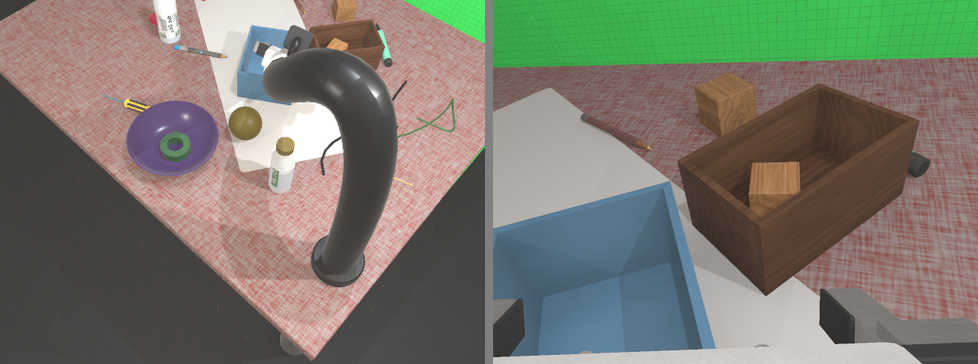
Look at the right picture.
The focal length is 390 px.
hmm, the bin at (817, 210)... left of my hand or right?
right
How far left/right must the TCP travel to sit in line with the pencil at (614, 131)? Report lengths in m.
left: 0.063 meters
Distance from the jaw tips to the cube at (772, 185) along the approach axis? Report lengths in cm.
15.6 centimeters
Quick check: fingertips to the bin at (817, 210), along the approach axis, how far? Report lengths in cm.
11.5 centimeters
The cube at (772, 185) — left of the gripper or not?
no
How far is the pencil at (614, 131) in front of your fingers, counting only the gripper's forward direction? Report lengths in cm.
32.2 centimeters
